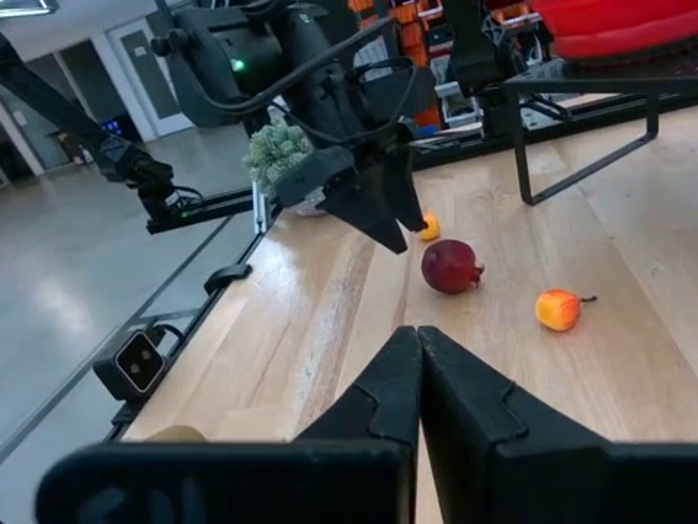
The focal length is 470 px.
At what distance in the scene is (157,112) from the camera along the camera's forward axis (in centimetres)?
501.7

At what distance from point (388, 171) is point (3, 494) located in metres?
1.986

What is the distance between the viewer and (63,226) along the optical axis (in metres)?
4.908

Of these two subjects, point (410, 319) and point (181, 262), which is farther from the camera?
point (181, 262)

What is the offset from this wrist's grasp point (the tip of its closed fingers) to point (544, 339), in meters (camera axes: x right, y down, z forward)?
(0.126, 0.037, 0.224)

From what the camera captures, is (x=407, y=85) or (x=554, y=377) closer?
(x=554, y=377)

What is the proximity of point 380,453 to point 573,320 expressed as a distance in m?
0.335

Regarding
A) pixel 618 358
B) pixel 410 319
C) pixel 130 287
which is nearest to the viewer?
pixel 618 358

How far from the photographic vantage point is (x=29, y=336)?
2797 mm

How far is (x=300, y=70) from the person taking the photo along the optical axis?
0.343 m

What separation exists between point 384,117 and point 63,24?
558.0 centimetres

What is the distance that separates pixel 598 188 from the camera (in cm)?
49.9

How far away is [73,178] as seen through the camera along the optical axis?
18.784 feet

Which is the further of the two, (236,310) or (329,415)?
(236,310)

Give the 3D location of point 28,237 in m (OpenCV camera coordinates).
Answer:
(-3.293, -0.246, 4.931)

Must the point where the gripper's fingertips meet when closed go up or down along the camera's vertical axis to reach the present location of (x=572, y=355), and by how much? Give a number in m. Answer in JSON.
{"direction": "down", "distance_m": 0.044}

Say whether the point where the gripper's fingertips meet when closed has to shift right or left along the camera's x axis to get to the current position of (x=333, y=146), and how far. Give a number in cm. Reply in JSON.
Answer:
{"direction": "left", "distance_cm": 2.6}

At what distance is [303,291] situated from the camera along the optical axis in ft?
1.674

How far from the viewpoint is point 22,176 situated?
536.9cm

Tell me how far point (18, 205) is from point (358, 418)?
6.821m

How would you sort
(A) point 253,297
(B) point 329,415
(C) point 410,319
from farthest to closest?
(A) point 253,297, (C) point 410,319, (B) point 329,415

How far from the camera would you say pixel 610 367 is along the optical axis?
292mm

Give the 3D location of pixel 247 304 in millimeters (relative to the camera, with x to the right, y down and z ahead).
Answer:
(-111, 47, 524)

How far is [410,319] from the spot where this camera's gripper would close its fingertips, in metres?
0.300

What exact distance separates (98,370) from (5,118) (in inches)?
241.16

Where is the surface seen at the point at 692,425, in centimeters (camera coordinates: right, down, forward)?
(18.5, 8.8, 24.2)

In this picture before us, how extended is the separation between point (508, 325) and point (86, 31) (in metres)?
5.606
